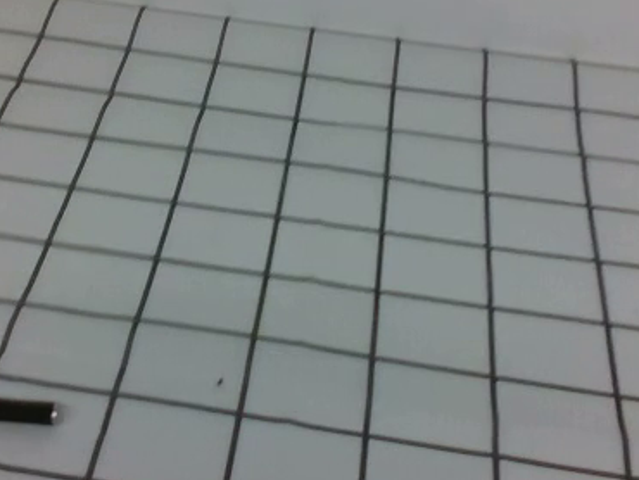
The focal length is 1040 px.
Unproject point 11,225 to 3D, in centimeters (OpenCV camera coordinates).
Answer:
(-15.4, -0.7, 51.8)

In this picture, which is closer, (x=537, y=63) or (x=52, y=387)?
(x=52, y=387)

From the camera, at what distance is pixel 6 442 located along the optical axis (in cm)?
42.1

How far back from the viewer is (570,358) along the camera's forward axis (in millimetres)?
495

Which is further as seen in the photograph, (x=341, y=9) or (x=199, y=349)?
(x=341, y=9)

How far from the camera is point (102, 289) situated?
49.0 cm

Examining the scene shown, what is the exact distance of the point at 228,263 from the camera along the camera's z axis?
0.51 metres

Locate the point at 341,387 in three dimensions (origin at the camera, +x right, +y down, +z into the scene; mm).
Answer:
(10, 66, 464)

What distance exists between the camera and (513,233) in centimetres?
55.5

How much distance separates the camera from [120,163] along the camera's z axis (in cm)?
56.0

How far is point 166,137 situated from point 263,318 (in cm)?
14.4

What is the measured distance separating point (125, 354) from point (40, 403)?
4.8 cm

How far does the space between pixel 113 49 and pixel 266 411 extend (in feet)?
0.95

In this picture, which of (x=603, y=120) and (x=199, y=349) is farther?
(x=603, y=120)

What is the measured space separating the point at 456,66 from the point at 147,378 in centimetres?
31.5

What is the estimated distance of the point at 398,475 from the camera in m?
0.43

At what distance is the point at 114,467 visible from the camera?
41.9 cm

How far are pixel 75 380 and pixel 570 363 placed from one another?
0.744 ft

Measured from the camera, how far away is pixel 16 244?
508 mm

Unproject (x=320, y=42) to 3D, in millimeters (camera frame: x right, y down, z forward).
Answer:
(0, -124, 666)

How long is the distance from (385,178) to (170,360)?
17.6 centimetres
